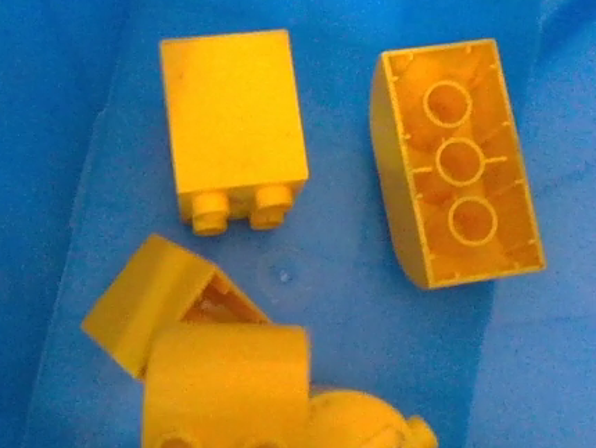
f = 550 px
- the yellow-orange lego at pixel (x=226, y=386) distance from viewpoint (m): 0.086
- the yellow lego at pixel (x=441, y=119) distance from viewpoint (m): 0.146
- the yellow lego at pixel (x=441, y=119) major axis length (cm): 6.3
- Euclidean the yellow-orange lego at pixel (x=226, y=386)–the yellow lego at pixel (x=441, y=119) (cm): 10.4
